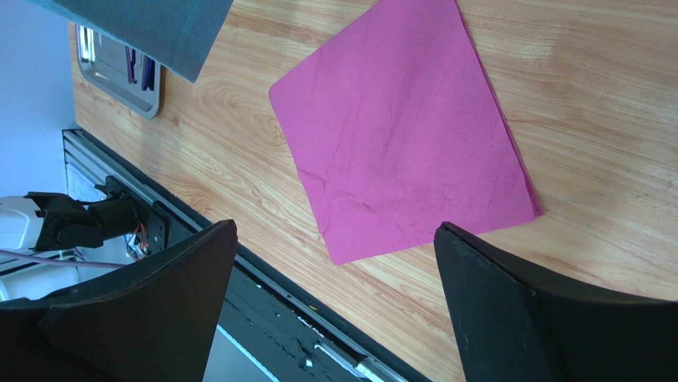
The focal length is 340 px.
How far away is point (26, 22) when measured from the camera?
598mm

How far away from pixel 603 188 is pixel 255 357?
45.2 centimetres

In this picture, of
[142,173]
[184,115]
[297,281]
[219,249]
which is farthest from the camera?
[142,173]

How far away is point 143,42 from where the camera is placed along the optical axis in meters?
0.207

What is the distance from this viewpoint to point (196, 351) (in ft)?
0.361

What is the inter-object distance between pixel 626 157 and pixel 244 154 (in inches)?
13.87

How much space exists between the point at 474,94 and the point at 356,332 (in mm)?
278

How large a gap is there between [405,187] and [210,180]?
28.3 cm

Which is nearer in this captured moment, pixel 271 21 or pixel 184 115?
pixel 271 21

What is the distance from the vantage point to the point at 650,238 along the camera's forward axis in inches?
8.25

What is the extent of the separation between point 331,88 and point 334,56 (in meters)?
0.028

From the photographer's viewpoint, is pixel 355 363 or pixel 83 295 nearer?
pixel 83 295

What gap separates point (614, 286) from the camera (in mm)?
225

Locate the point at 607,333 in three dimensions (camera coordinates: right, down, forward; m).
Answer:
(0.043, 0.023, 0.054)

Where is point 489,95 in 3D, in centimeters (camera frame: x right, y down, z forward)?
(11.1, -6.8, 24.3)

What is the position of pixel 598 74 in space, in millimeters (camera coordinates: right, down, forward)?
(162, -70, 207)

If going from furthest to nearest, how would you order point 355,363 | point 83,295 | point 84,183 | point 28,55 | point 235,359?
point 84,183
point 28,55
point 235,359
point 355,363
point 83,295

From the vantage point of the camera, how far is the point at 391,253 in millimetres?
321

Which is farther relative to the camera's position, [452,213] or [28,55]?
[28,55]

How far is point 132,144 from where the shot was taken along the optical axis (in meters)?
0.570

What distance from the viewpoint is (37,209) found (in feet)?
1.520

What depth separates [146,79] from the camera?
19.50 inches

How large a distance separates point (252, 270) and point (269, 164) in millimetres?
154
